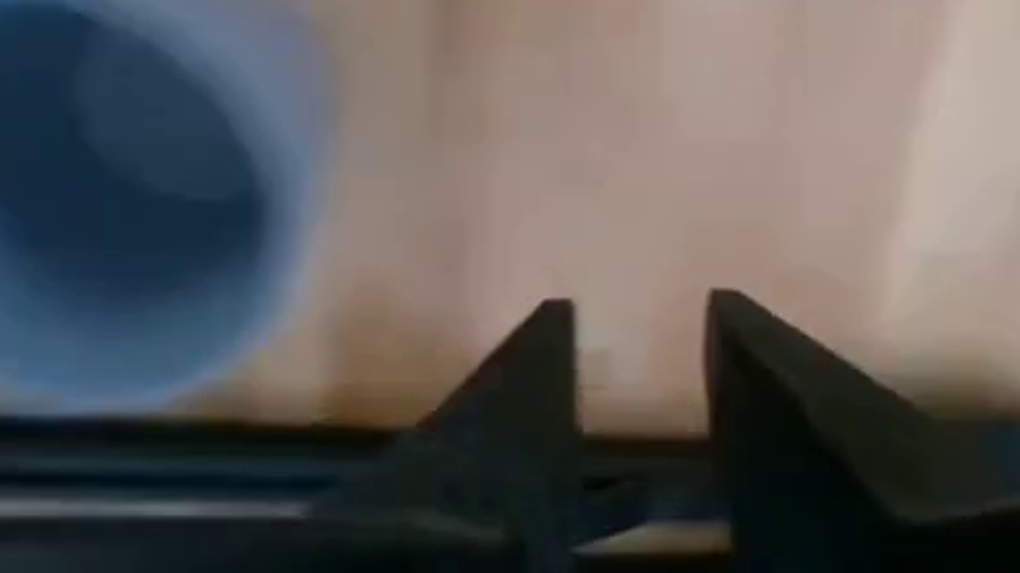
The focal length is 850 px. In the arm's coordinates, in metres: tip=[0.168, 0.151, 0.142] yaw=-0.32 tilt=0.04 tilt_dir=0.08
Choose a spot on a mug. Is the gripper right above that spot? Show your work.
Mug: pixel (58, 116)
Spot straight below the gripper: (577, 77)
Gap right in the picture ≈ -0.147 m
Gap up in the picture ≈ -0.005 m
Picture right, in the arm's axes = (cos(yaw), sin(yaw)) = (cos(-0.32), sin(-0.32)) = (0.949, -0.315)
Picture up, in the arm's axes = (-sin(yaw), cos(yaw)) = (0.315, 0.949)
Move = gap right * picture right + gap up * picture up = -0.147 * (0.949, -0.315) + (-0.005) * (0.315, 0.949) = (-0.141, 0.042) m
Target = tip + move = (0.168, 0.151) + (-0.141, 0.042) = (0.027, 0.193) m
Length of the move = sqrt((-0.141)^2 + 0.042^2) = 0.147 m
Lined up (within 0.02 m)? 0.147 >= 0.02, so no
